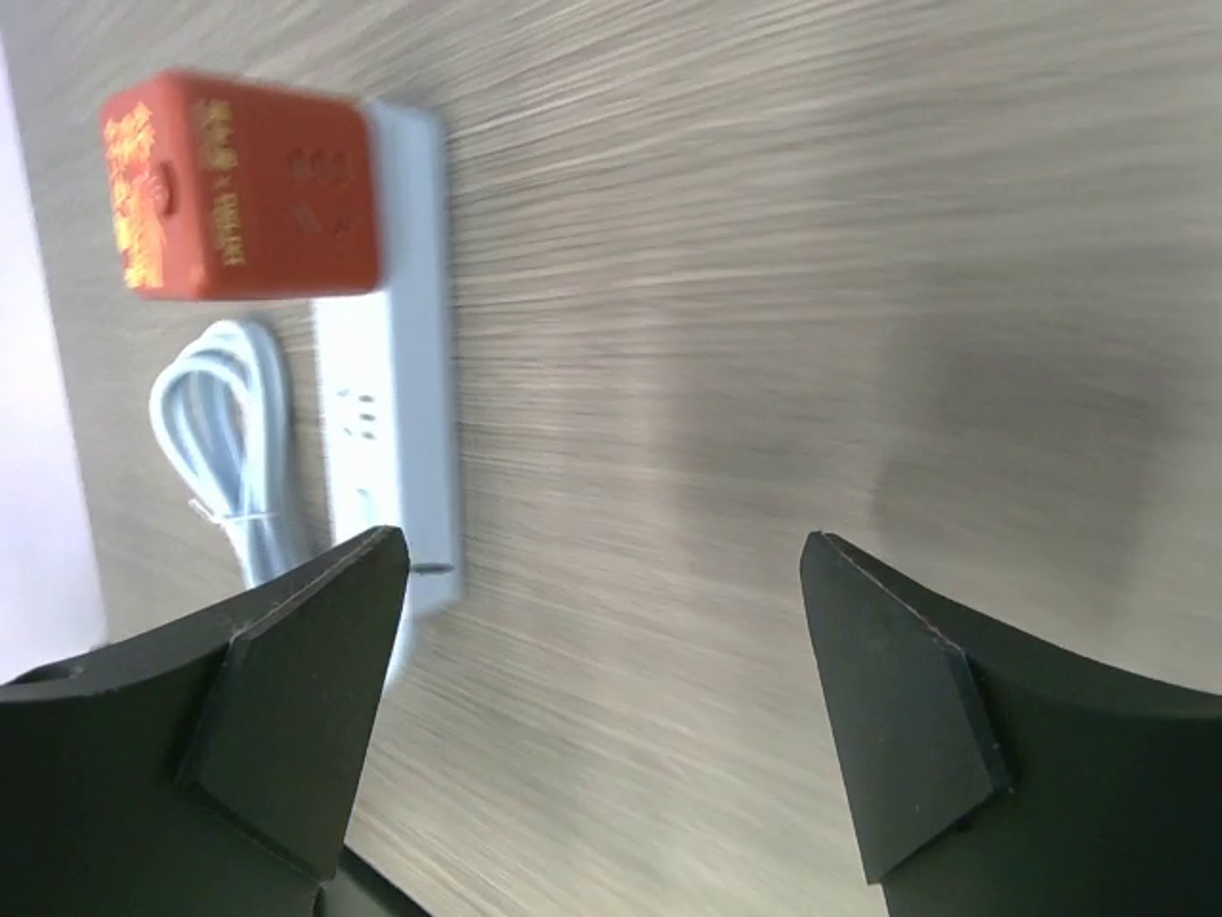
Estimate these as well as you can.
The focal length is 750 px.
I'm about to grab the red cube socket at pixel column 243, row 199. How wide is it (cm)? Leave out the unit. 7
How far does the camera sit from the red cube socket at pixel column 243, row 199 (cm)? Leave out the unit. 20
